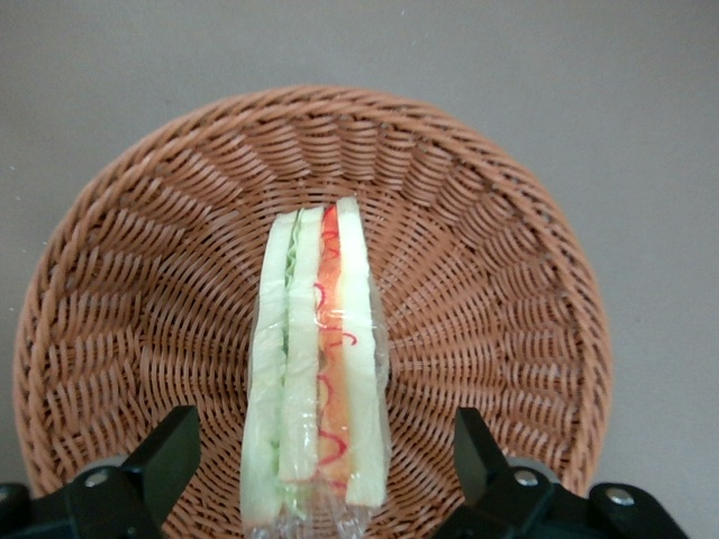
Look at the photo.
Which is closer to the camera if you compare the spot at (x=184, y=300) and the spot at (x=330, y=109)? the spot at (x=330, y=109)
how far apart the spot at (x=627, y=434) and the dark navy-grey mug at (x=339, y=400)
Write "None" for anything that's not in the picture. None
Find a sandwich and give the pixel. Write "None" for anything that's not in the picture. (x=320, y=371)
